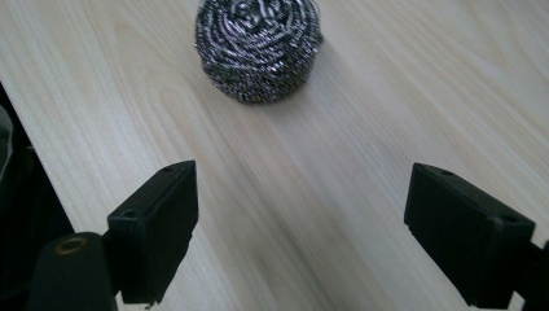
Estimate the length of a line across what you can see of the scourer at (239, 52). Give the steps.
True size ≈ 5.4 cm
Opposite edges: (198, 52), (316, 52)
Apparent size = 316 - 198 = 118 px
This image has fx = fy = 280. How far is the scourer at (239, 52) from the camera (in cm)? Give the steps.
Distance = focal length · true size / apparent size = 280 · 5.4 / 118 = 12.8 cm
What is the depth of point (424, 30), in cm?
16.5
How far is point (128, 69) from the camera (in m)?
0.157
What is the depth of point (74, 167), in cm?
14.4
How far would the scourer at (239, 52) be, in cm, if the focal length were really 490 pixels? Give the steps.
Distance = focal length · true size / apparent size = 490 · 5.4 / 118 = 22.4 cm
